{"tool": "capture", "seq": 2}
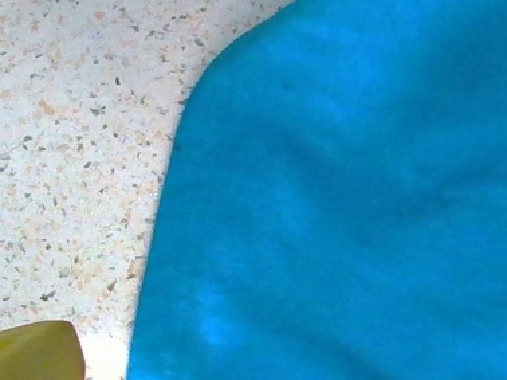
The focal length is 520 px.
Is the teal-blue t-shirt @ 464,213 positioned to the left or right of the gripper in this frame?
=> Right.
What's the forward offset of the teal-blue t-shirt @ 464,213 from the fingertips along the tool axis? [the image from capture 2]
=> 123 mm in the pointing direction.
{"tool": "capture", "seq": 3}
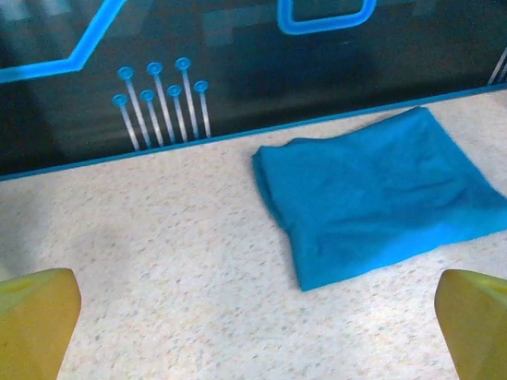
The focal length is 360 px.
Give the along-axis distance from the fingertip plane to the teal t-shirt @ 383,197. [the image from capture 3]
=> Around 309 mm to go.
